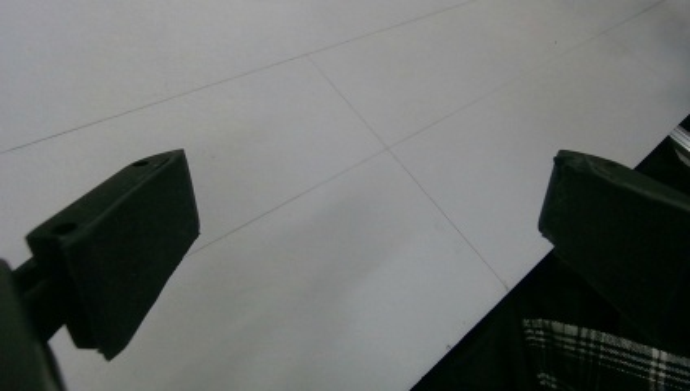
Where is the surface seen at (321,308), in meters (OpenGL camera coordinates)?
(-0.011, -0.054, -0.168)

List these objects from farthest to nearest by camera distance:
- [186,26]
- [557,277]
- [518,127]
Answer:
[518,127], [186,26], [557,277]

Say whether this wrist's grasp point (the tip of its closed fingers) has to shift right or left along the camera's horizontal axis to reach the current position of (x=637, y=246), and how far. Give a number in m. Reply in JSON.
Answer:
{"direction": "right", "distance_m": 0.054}

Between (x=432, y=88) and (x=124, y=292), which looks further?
(x=432, y=88)

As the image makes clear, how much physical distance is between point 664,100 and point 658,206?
13.96 inches

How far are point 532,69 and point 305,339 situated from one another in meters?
0.285

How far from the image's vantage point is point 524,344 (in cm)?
18.8

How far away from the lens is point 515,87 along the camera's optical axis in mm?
283

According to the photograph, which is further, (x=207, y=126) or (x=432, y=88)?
(x=432, y=88)

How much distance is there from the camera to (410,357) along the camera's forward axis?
16.6 cm

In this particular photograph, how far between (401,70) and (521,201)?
0.126 m

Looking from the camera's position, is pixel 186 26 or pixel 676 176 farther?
pixel 676 176

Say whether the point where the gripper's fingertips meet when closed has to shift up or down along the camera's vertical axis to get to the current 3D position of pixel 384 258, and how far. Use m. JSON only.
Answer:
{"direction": "down", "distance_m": 0.038}

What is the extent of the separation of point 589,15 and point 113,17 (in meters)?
0.437

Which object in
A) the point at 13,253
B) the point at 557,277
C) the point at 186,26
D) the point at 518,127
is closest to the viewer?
the point at 13,253

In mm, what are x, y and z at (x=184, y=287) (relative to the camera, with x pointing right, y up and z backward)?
(-73, -42, -160)

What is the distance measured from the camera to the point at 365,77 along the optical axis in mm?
252

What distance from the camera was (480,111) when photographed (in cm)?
26.0

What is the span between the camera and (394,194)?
8.20 inches

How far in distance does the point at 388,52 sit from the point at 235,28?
113mm

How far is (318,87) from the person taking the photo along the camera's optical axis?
238 mm

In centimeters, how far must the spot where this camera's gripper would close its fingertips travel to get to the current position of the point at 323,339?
9.0

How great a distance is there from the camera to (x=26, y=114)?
18.4 centimetres

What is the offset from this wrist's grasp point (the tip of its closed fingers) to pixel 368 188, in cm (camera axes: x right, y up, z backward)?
(0.9, 0.0, -9.9)

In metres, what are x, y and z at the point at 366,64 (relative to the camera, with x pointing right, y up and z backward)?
(0.016, 0.096, -0.259)

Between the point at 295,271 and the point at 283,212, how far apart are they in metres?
0.032

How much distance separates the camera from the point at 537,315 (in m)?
0.190
